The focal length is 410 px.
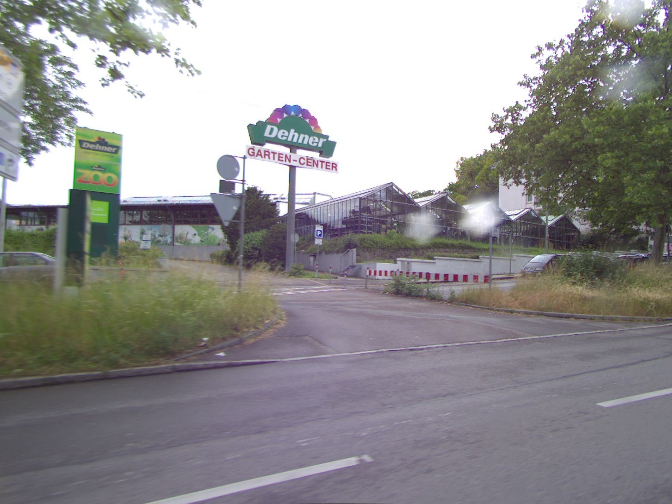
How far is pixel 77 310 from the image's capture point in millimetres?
6430

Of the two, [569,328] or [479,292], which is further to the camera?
[479,292]

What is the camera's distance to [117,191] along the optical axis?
20.8 m

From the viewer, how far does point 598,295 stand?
483 inches

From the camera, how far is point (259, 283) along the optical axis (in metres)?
9.79

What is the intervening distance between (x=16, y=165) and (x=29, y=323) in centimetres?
279

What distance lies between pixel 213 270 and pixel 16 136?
151 inches

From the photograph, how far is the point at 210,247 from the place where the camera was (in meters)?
48.1

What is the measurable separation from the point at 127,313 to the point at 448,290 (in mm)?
10592

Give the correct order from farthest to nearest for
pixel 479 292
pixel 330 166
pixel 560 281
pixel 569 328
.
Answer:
pixel 330 166 > pixel 560 281 > pixel 479 292 > pixel 569 328

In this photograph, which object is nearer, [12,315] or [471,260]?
[12,315]

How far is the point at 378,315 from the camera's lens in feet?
34.8

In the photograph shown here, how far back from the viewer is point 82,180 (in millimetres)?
19974

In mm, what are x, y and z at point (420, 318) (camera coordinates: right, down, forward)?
(2109, 1601, 10211)

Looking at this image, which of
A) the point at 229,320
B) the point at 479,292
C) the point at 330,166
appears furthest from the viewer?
the point at 330,166

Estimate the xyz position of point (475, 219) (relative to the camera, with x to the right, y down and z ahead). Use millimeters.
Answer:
(13945, -3124, 40955)

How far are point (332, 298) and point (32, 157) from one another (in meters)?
8.70

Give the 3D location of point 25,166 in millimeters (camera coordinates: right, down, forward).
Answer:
(-5418, -1425, 7359)

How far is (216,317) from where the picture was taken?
745 cm

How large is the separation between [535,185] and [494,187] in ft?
196

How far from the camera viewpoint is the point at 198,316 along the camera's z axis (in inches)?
290

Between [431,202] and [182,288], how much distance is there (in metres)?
32.6

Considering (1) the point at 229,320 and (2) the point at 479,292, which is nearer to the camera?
(1) the point at 229,320
